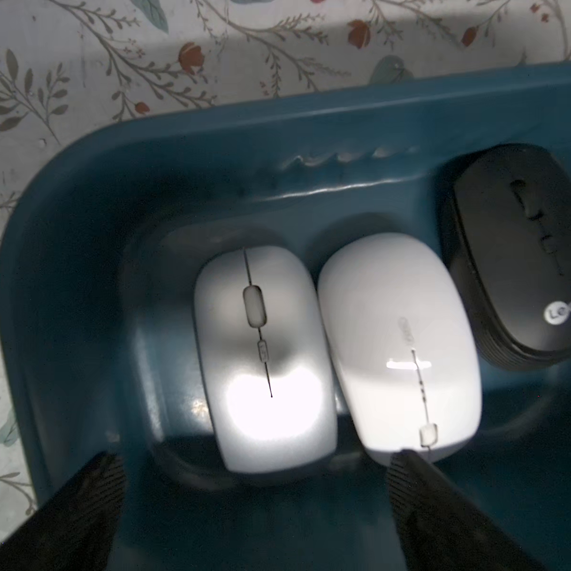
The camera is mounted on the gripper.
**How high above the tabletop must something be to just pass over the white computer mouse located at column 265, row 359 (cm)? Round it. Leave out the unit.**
3

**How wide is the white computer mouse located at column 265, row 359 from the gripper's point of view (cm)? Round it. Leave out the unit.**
5

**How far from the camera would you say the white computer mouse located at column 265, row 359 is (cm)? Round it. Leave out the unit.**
13

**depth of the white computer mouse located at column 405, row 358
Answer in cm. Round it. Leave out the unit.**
13

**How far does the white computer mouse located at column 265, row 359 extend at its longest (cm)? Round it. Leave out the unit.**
10

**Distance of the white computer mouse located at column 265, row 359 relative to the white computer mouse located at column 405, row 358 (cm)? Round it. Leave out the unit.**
6

